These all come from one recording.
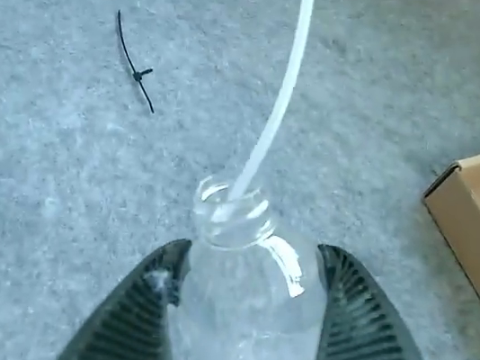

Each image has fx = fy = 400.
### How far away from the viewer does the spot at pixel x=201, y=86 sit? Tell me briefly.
About 29.2 centimeters from the camera.

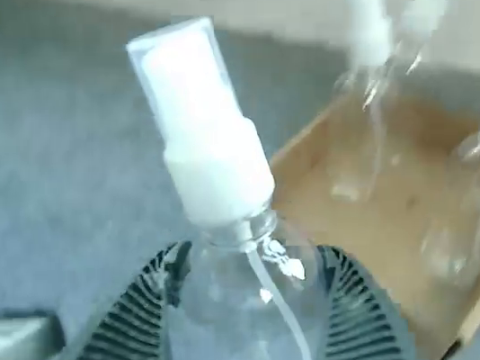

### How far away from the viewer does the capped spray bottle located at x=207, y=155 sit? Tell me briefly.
Close to 8.4 centimeters.

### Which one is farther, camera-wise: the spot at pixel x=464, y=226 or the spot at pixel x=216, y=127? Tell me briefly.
It's the spot at pixel x=464, y=226.

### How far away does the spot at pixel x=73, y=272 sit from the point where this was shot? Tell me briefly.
28.9 centimeters or so.

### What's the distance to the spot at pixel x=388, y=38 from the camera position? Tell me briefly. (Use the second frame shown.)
It's about 21.7 centimeters away.

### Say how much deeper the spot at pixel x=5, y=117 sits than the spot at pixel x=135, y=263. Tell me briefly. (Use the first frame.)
Around 4.1 centimeters deeper.

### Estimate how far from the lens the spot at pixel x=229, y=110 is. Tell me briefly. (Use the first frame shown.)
28.3 centimeters from the camera.

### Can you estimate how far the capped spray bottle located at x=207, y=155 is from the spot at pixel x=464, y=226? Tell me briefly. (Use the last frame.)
Best guess: 25.0 centimeters.

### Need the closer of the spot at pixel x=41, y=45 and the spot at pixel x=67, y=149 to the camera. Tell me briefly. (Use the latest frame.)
The spot at pixel x=67, y=149 sits closer.

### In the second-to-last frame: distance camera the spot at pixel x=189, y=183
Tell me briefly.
Approximately 24.9 centimeters.

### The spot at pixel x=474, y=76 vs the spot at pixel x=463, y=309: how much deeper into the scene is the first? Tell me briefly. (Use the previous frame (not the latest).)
It's 10.9 centimeters deeper.

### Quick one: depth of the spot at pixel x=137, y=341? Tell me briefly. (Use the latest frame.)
Approximately 8.3 centimeters.

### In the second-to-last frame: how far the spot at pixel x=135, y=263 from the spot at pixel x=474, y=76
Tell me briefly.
About 30.8 centimeters apart.

